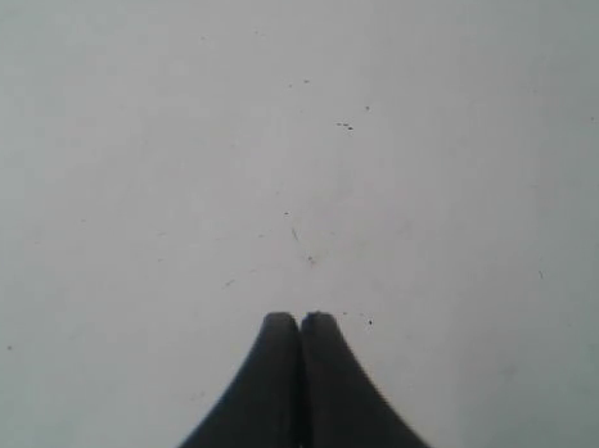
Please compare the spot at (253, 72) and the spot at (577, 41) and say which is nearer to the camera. spot at (577, 41)
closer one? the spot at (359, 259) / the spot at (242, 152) spot at (359, 259)
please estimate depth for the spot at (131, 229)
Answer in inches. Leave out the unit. 12.2
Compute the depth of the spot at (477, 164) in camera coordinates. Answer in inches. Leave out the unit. 11.4
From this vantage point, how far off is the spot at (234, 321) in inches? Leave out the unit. 10.7
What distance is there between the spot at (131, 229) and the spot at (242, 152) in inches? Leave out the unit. 2.6
